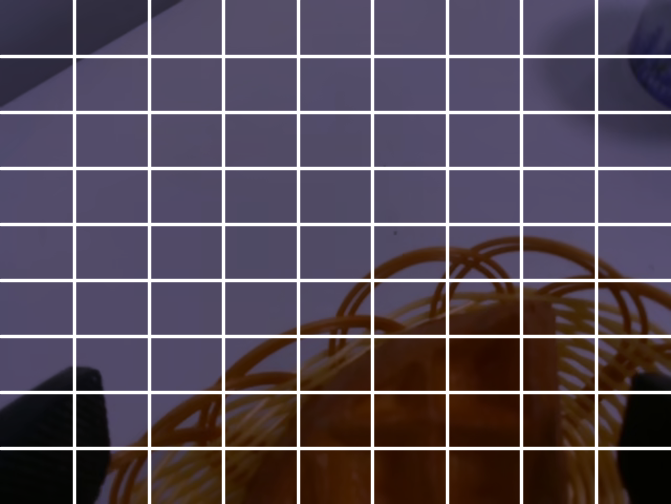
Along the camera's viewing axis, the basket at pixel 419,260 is 23 cm out.
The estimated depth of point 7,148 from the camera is 27 cm.
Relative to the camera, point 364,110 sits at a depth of 27 cm.
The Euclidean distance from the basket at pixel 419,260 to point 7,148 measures 18 cm.
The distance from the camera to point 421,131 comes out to 27 cm.
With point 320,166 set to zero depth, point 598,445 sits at -6 cm.
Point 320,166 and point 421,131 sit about 5 cm from each other.
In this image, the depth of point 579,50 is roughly 28 cm.
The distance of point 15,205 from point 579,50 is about 25 cm.
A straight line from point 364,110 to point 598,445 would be 16 cm long.
